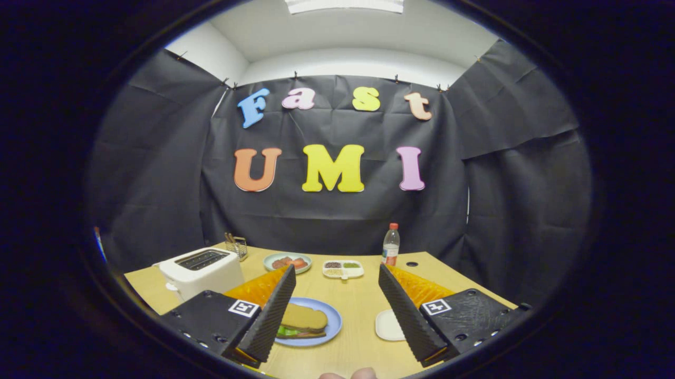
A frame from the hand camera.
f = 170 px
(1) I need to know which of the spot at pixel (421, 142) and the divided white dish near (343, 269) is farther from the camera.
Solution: That would be the spot at pixel (421, 142).
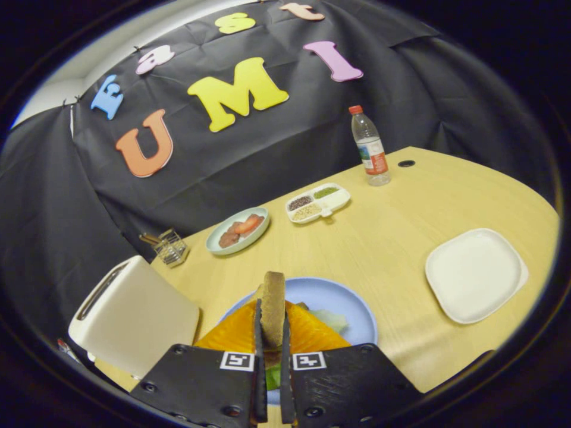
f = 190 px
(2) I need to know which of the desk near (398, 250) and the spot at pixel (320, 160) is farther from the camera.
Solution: That would be the spot at pixel (320, 160).
